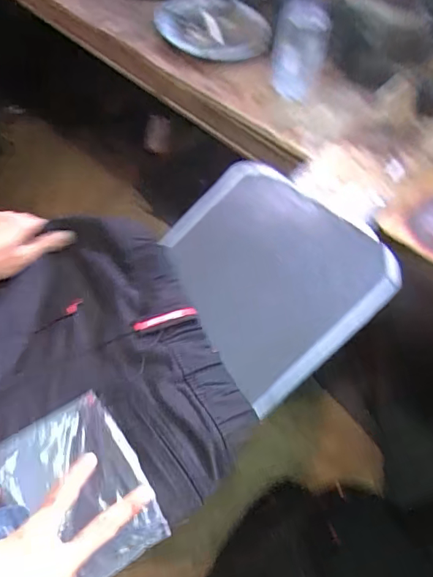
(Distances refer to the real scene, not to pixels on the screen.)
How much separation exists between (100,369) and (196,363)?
0.311ft

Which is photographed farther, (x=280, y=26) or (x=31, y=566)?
(x=280, y=26)

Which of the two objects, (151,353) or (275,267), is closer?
(151,353)

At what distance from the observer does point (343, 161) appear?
0.68 m

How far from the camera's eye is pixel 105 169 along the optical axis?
192.4 cm

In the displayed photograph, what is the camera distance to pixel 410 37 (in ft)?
2.63

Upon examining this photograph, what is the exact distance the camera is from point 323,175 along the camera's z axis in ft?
2.20

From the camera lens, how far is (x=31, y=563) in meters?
0.30

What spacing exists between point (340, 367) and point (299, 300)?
75.6 centimetres

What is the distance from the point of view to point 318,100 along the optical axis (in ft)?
2.53

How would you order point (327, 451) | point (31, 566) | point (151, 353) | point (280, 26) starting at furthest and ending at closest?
point (327, 451) > point (280, 26) > point (151, 353) > point (31, 566)

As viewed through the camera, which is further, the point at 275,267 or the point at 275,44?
the point at 275,44

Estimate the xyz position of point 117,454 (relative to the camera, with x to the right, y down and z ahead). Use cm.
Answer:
(-8.9, 14.9, 42.4)

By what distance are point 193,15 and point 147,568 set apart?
122.1 cm

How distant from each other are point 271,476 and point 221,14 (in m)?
1.04

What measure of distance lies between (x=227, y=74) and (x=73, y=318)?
20.61 inches

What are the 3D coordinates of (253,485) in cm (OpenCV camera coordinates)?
(9.5, 50.1, 119.9)

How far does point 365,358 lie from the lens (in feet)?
3.98

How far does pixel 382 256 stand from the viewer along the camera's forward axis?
0.57m

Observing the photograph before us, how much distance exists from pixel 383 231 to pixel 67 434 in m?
0.47

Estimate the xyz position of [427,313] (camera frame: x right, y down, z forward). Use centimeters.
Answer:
(50.9, 6.1, 114.8)

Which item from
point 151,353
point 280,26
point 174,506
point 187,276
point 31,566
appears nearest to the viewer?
point 31,566

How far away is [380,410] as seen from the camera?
3.932 ft
